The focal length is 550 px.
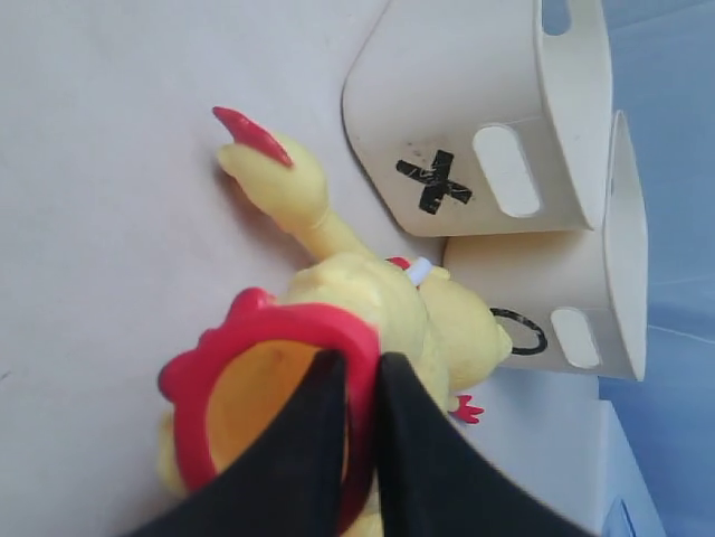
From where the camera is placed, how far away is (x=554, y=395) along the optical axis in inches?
30.39

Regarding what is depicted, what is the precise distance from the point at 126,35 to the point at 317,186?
0.110 m

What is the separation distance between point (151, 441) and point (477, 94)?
0.838ft

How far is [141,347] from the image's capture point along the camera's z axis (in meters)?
0.242

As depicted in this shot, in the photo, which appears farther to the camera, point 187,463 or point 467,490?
point 187,463

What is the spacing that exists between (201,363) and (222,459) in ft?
0.069

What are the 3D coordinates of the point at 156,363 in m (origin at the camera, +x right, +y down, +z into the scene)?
(-0.090, 0.054, 0.248)

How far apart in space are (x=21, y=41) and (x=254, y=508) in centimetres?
22.0

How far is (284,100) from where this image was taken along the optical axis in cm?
34.4

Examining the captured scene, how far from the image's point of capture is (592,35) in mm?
515

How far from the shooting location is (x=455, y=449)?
0.261ft

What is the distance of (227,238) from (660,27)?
1.985ft

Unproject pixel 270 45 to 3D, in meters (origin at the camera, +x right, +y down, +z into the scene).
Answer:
(-0.052, -0.121, 0.338)

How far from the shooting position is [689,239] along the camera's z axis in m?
0.838

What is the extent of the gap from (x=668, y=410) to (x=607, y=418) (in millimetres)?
223

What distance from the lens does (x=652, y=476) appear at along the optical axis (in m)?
1.349

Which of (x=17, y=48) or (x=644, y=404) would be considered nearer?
(x=17, y=48)

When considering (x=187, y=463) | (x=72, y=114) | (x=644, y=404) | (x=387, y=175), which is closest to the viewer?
(x=187, y=463)

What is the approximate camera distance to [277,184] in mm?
260

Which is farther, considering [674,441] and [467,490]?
[674,441]

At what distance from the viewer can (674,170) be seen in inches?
30.27

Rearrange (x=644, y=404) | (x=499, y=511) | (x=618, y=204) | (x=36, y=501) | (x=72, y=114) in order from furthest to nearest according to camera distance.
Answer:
1. (x=644, y=404)
2. (x=618, y=204)
3. (x=72, y=114)
4. (x=36, y=501)
5. (x=499, y=511)

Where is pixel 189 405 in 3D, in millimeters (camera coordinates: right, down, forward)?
(-36, 34, 118)
